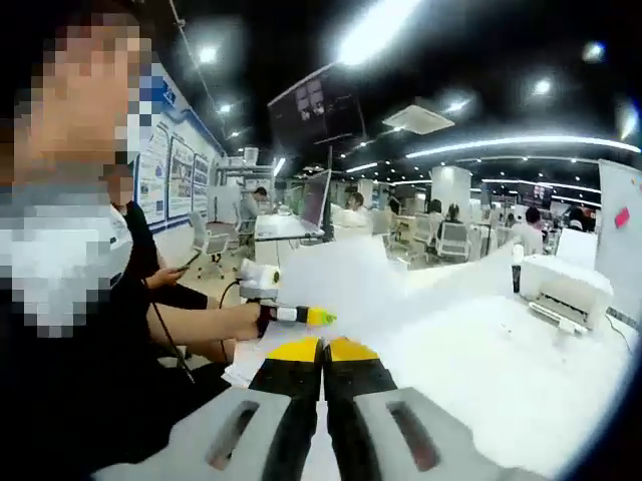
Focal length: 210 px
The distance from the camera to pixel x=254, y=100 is 286 centimetres.
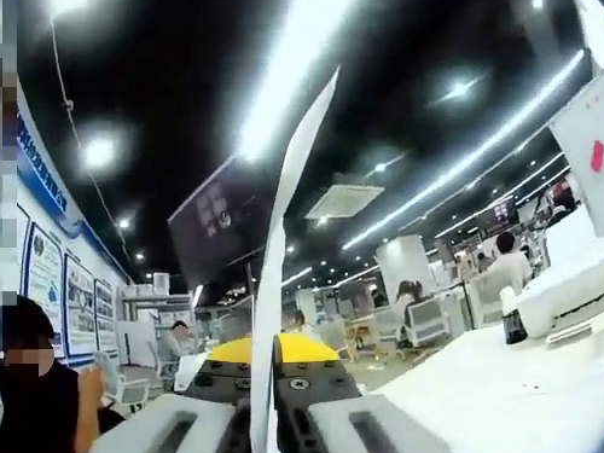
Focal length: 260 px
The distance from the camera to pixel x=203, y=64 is 158 centimetres.
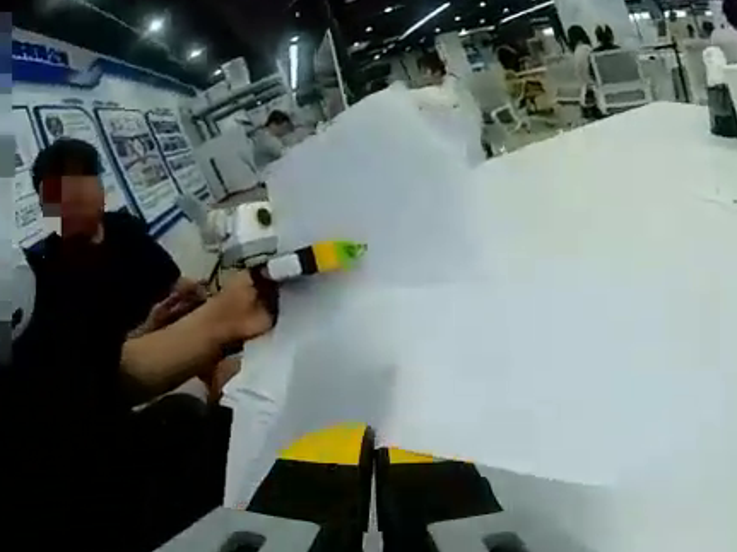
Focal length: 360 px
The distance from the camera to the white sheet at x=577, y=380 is 20 centimetres.
